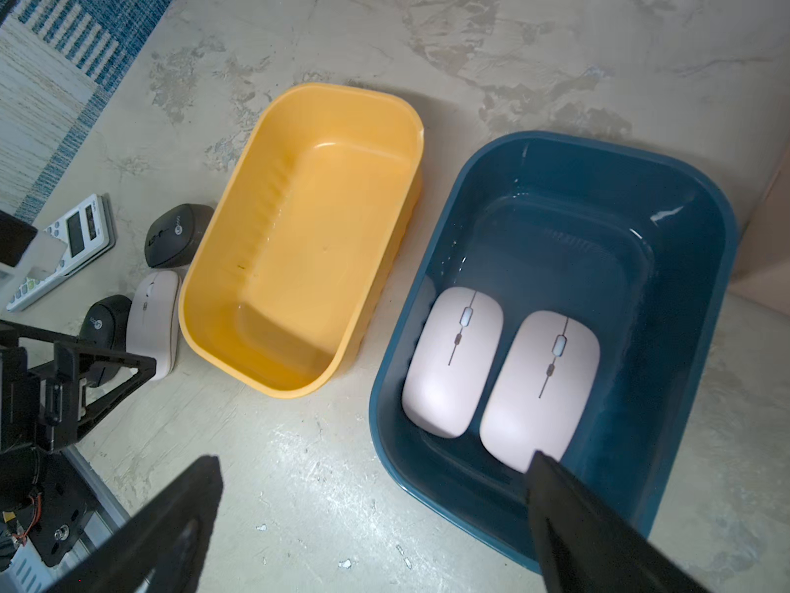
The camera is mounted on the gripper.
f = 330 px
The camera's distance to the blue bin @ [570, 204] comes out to 27.8 cm.
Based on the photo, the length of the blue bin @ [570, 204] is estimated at 24.6 cm.
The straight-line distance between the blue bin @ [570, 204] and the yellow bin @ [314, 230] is 23.4 cm.
